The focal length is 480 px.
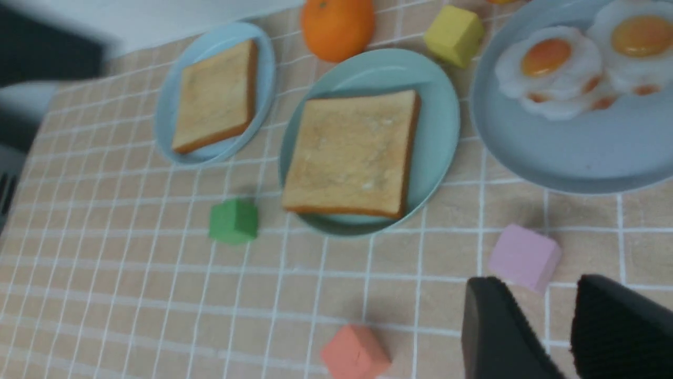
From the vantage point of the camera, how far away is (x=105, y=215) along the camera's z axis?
633 millimetres

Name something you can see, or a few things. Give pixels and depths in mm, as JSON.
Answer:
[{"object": "pink cube", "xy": [523, 256], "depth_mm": 324}]

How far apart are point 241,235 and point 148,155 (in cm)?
23.7

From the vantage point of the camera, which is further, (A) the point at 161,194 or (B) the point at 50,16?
(B) the point at 50,16

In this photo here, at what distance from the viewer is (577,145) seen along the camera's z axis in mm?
362

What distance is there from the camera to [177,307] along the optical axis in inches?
20.37

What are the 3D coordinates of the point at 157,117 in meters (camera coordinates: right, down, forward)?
(-0.243, -0.103, 0.614)

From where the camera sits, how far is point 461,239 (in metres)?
0.385

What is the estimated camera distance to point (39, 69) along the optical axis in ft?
0.853

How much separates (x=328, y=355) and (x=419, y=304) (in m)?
0.083

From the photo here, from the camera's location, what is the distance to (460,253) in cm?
38.2

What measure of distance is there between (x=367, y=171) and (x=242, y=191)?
168 mm

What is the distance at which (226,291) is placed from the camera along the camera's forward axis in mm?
490

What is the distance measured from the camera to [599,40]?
1.198 feet

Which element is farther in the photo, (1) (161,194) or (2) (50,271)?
(2) (50,271)

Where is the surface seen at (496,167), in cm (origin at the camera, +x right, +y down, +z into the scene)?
(12.2, -2.5, 39.0)

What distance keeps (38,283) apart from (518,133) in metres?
0.650

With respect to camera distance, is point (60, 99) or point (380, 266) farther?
point (60, 99)
